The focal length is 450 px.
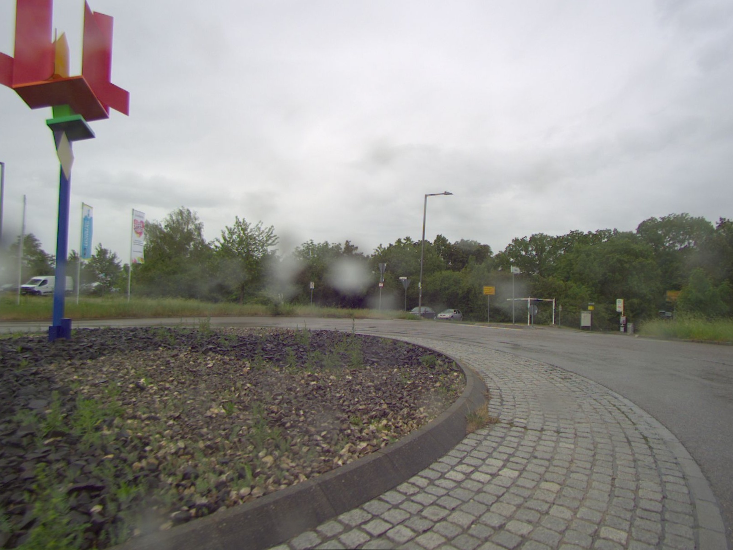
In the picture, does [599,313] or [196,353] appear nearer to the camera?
[196,353]

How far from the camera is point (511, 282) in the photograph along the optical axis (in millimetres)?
56482

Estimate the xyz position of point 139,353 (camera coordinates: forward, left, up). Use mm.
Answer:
(6989, 3570, -1188)

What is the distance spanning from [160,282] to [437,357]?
46.9m

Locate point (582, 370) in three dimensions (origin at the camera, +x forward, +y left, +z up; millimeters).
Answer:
(8248, -3904, -1660)

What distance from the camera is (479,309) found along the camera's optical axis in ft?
180

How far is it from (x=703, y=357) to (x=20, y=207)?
37.8 meters

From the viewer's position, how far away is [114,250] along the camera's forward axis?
202 feet

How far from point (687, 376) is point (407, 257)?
56.7m

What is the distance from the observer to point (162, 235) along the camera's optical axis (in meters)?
55.2

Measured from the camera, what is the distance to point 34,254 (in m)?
54.5

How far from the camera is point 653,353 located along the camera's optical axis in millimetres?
10639

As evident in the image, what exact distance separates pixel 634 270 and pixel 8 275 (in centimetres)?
9441

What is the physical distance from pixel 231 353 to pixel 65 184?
454cm

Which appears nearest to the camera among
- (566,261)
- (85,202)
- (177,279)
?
(85,202)

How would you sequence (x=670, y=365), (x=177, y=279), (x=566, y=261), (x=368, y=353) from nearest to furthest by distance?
(x=368, y=353), (x=670, y=365), (x=177, y=279), (x=566, y=261)

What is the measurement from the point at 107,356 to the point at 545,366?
7562 mm

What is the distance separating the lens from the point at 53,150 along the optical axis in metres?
8.31

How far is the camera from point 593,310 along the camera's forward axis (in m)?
52.2

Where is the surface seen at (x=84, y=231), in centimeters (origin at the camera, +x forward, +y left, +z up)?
(3386, 2150, 318)

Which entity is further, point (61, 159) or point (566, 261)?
point (566, 261)

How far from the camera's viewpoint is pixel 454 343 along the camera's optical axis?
11910 millimetres

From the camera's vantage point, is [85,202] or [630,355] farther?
[85,202]
